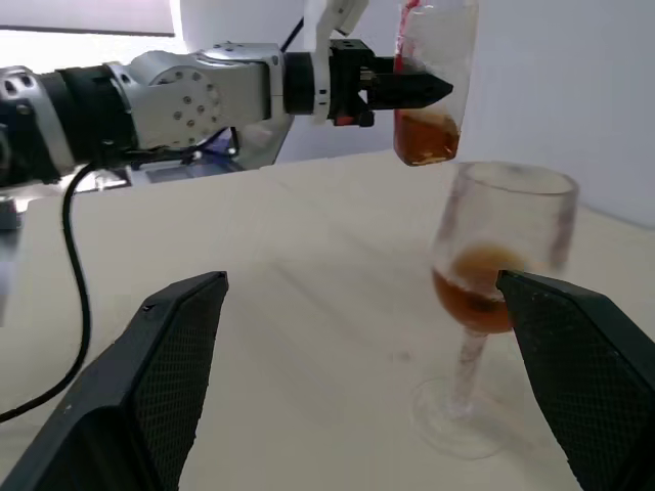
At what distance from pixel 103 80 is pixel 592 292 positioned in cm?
27.3

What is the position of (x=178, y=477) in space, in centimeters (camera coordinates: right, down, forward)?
(-2.6, 4.1, 7.1)

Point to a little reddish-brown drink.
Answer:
(425, 138)

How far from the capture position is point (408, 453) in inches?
10.05

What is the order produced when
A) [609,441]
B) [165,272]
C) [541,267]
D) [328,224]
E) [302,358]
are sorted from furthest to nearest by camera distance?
1. [328,224]
2. [165,272]
3. [302,358]
4. [541,267]
5. [609,441]

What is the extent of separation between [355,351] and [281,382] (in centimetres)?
6.9

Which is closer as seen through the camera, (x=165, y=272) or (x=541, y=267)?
(x=541, y=267)

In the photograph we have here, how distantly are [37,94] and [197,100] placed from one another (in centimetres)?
9.0

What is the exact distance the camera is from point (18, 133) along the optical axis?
0.218m

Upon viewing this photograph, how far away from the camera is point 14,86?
220mm

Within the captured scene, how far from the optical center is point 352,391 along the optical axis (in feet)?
0.978

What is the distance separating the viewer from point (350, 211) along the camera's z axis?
1.986 ft

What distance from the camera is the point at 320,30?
10.68 inches

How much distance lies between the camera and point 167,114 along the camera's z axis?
0.257 m

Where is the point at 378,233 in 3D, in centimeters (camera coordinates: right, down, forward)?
(7.3, -1.8, 53.5)

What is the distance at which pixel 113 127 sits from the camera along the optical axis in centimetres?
24.5

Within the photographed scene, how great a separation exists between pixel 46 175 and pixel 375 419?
264 mm

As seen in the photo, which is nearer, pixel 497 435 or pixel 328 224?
pixel 497 435
